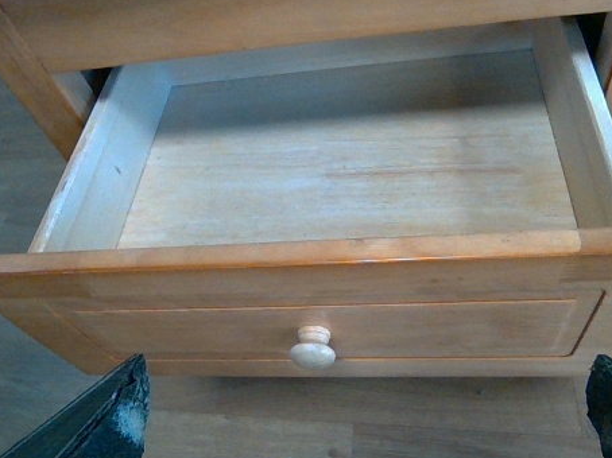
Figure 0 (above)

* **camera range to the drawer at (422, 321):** 273 mm.
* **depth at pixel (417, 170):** 400 mm.
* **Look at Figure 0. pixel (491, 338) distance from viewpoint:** 284 mm.
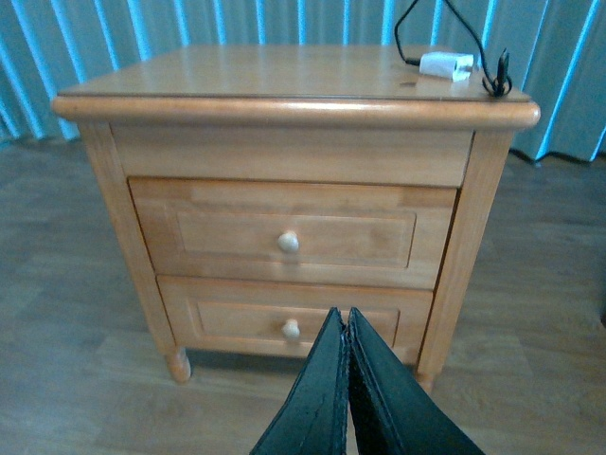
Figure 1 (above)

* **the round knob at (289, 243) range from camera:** 443 mm.
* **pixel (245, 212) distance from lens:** 439 mm.
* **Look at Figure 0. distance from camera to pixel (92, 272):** 260 mm.
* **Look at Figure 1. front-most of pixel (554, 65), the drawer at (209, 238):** The drawer at (209, 238).
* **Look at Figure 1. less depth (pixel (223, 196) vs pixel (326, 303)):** Pixel (223, 196).
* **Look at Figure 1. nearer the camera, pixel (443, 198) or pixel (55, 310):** Pixel (443, 198).
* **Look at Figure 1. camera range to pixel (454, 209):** 412 mm.
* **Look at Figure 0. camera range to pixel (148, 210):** 427 mm.
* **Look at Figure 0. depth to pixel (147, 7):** 325 mm.
